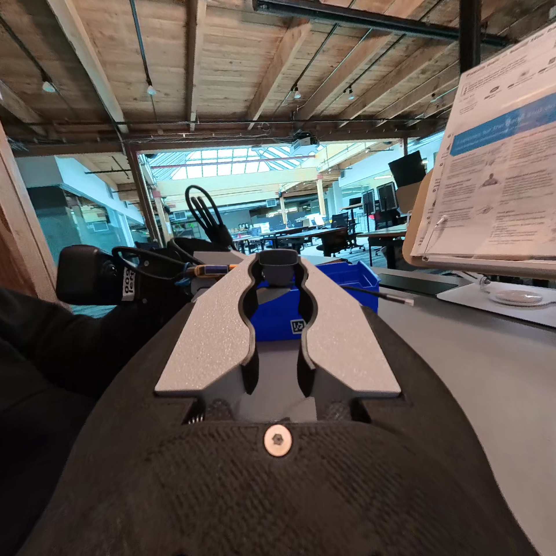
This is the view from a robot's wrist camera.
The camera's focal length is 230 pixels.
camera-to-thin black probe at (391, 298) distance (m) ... 0.4
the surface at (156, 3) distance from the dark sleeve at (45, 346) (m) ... 3.8
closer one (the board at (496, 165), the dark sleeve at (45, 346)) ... dark sleeve
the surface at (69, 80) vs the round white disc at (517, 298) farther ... surface at (69, 80)
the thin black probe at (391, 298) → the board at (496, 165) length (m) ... 0.3
